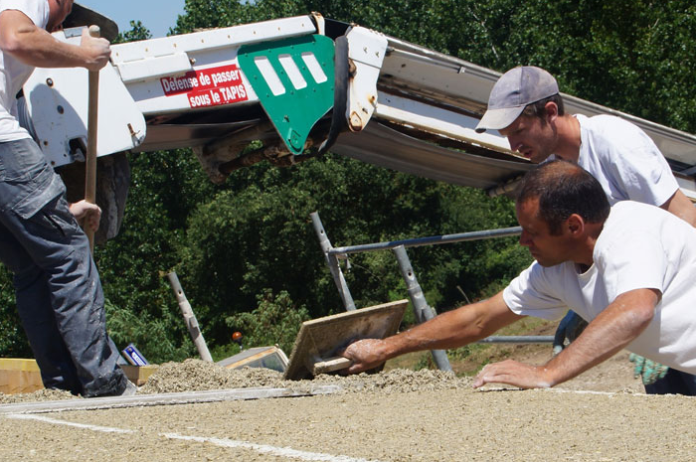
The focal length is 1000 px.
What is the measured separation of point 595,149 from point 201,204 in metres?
26.9

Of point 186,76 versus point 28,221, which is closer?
point 28,221

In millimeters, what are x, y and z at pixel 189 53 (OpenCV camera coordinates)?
(-806, -907, 5200)

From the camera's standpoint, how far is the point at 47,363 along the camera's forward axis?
15.9 ft

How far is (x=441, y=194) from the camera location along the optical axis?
95.7 ft

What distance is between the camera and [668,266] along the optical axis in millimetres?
3264

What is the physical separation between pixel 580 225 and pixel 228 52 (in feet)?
8.38

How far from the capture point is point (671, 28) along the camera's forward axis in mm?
27941

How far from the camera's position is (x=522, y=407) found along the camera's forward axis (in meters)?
3.72

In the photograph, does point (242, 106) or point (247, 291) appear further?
point (247, 291)

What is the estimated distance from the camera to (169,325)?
25319 mm

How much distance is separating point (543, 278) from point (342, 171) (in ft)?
82.3

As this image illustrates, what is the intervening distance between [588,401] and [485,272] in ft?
79.5

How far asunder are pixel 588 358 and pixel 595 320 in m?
0.14

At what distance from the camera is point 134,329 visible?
20879 mm

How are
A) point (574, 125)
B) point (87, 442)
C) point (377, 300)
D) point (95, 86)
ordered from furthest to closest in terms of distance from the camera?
1. point (377, 300)
2. point (95, 86)
3. point (574, 125)
4. point (87, 442)

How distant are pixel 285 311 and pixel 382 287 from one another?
2.67 metres

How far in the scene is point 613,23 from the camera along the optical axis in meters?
29.4

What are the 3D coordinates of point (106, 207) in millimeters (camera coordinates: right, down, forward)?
(-1263, -123, 5335)

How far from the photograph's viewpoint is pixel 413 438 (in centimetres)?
314

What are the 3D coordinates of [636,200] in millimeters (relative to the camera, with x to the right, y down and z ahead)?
(1187, -128, 4039)

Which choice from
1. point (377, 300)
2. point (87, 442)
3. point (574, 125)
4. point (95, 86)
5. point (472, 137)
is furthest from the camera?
point (377, 300)

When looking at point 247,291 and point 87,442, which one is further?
point 247,291
